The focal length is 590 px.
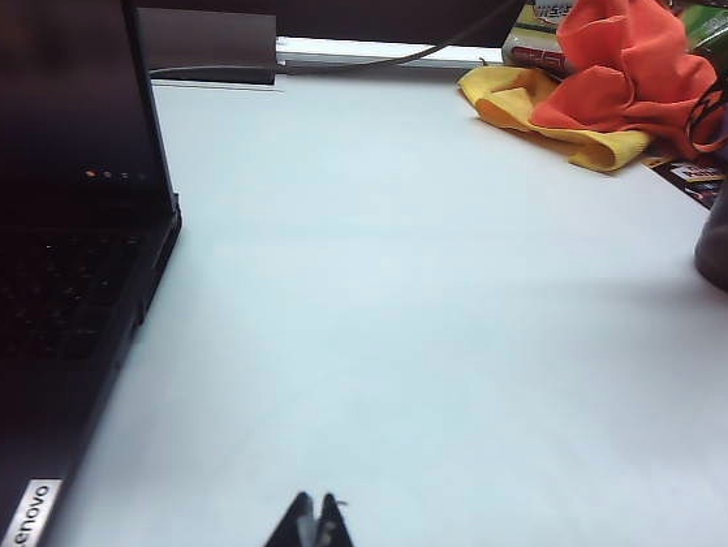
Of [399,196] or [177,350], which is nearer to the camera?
[177,350]

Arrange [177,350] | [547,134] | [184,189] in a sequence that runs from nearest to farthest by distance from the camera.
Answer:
[177,350] → [184,189] → [547,134]

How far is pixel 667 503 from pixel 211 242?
0.290m

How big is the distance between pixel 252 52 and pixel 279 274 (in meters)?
0.458

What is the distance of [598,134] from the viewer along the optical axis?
542mm

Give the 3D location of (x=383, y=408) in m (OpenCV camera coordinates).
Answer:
(0.009, 0.064, 0.281)

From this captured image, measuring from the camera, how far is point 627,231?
44.5cm

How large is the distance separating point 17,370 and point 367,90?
51.0cm

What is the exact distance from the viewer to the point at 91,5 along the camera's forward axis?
286 mm

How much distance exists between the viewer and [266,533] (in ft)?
0.737

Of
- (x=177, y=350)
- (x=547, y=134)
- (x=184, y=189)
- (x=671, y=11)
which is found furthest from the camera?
(x=671, y=11)

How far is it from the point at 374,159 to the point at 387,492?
1.105ft

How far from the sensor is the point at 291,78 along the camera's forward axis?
0.693m

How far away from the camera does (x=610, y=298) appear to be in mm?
370

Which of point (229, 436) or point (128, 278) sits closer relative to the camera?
point (229, 436)

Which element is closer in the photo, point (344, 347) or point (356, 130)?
point (344, 347)

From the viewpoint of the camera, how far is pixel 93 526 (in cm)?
22.0

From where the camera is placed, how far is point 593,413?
0.289 metres

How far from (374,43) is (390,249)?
0.466 metres

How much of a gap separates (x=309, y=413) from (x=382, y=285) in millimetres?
112

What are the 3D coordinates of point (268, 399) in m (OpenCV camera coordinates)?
(-0.045, 0.059, 0.280)

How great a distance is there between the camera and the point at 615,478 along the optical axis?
258 mm

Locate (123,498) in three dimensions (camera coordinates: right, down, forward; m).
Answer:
(-0.093, 0.087, 0.231)
